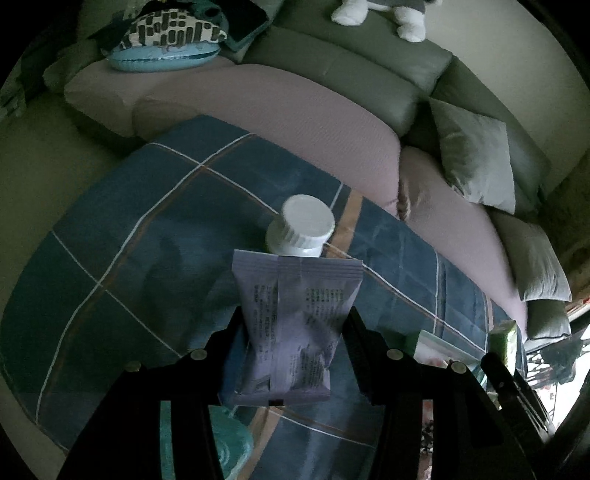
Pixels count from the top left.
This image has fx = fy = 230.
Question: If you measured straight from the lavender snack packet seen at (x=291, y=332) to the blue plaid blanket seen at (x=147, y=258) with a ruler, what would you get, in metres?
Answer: 0.202 metres.

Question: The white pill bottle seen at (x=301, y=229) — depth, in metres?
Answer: 0.188 metres.

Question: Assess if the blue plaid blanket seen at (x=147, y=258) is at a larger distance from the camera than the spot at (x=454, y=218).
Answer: No.

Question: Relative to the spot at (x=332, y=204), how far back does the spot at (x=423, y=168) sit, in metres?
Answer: 0.270 metres.

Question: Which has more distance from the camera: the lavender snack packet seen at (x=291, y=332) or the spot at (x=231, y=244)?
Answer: The spot at (x=231, y=244).

